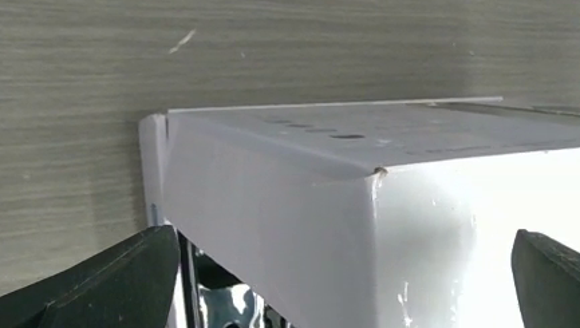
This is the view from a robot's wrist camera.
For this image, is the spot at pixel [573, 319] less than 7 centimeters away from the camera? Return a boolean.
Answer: False
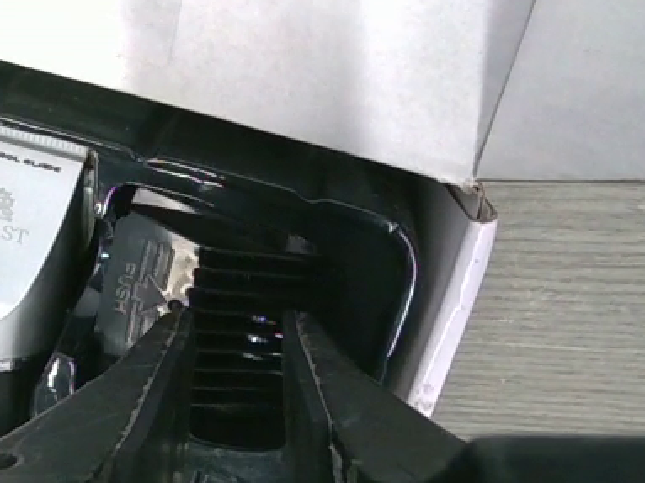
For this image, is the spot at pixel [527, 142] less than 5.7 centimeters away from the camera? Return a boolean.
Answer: False
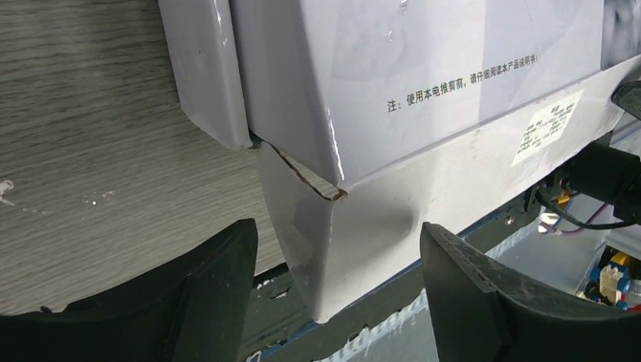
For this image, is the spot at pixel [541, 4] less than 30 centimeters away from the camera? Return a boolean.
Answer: True
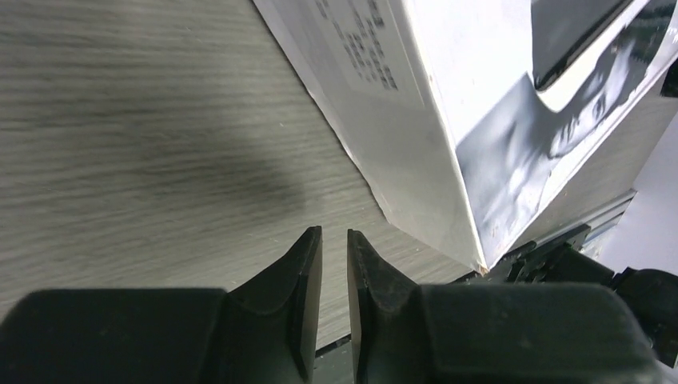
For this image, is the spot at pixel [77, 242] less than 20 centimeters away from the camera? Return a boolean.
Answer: True
